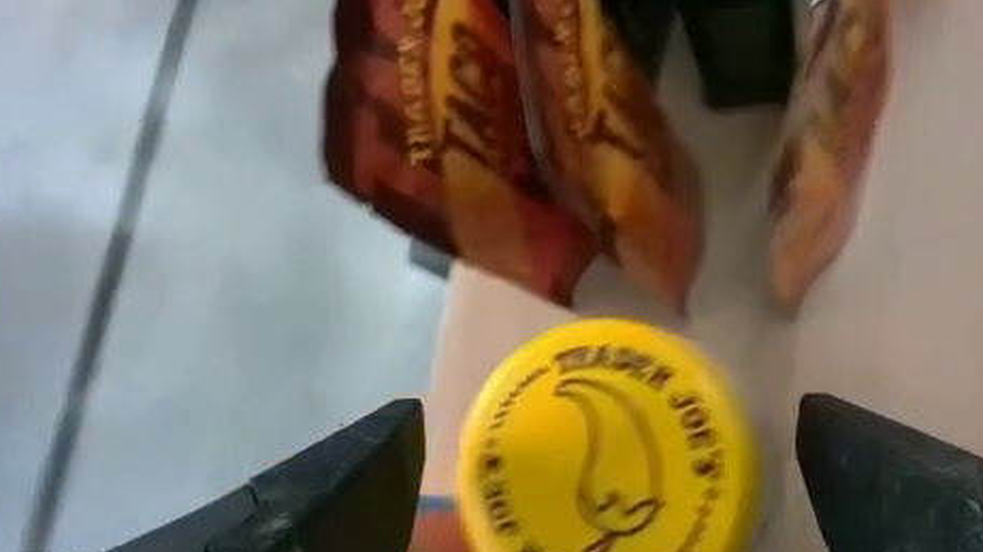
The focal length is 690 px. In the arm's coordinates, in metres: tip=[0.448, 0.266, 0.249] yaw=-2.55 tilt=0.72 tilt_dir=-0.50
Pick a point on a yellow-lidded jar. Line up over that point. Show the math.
Yellow-lidded jar: at (608, 474)
Where the gripper would land: (615, 424)
Gap right in the image ≈ -0.001 m
Gap up in the image ≈ -0.007 m
Image right, in the arm's axes = (cos(yaw), sin(yaw)) = (cos(-2.55), sin(-2.55)) = (-0.830, -0.558)
Image up, in the arm's axes = (-sin(yaw), cos(yaw)) = (0.558, -0.830)
Move = gap right × image right + gap up × image up = -0.001 × (-0.830, -0.558) + (-0.007) × (0.558, -0.830) = (-0.003, 0.006) m
New position = tip + move = (0.448, 0.266) + (-0.003, 0.006) = (0.445, 0.272) m
Length of the move = √((-0.003)² + 0.006²) = 0.007 m
Lined up before moving (within 0.02 m)? 0.007 < 0.02, so yes
